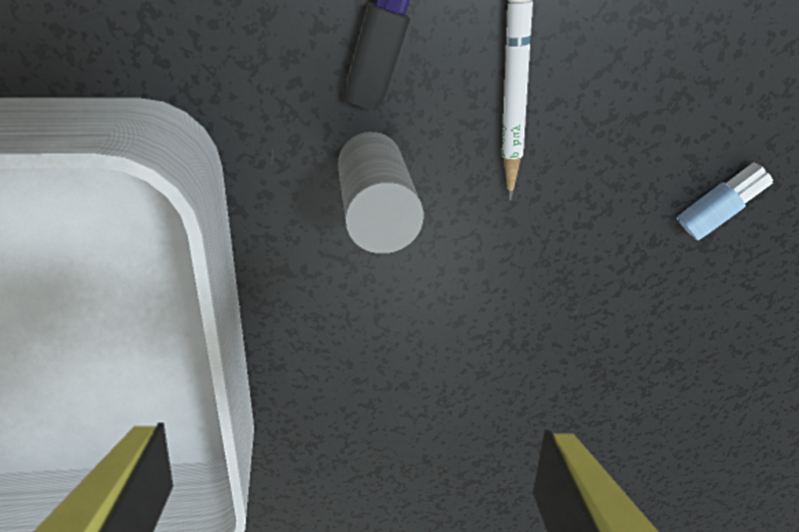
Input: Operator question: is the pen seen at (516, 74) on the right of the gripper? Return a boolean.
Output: True
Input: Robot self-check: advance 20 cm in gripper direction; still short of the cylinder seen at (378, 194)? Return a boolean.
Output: False
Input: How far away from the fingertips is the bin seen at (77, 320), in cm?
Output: 22.3 cm.
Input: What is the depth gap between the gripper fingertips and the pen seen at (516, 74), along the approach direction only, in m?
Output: 0.155 m.
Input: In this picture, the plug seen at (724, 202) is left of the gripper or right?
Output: Right.
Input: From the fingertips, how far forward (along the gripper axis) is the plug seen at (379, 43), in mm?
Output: 144 mm.
